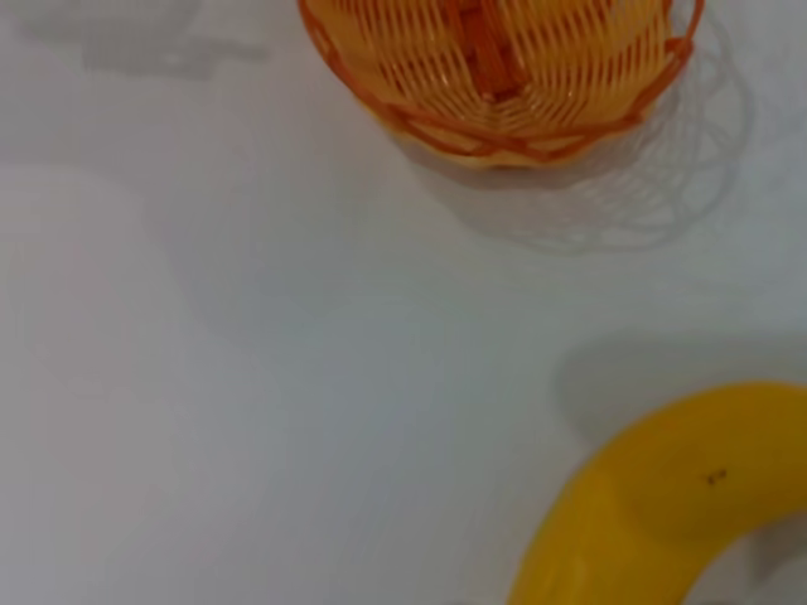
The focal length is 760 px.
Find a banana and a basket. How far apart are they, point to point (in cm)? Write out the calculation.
Banana: at (655, 506), depth ≈ 18.9 cm
Basket: at (505, 63), depth ≈ 27.4 cm
Difference in the image plane ≈ 13.8 cm
Depth difference = 27.4 − 18.9 = 8.5 cm
Total distance = √(difference in the image plane² + depth difference²) = √(13.8² + 8.5²) = 16.2 cm
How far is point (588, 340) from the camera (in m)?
0.230
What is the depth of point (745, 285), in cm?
23.1
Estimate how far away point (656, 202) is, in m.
0.247
